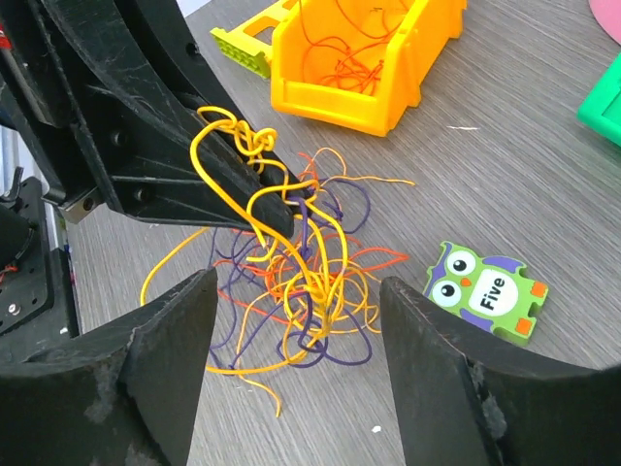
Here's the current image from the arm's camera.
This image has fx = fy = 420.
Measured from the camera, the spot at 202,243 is 38 cm away.
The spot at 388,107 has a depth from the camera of 33 cm.
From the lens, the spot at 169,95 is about 15 cm away.
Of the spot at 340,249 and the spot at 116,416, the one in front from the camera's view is the spot at 116,416.
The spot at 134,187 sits 18 cm from the camera.
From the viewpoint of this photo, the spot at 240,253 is 36 cm away.
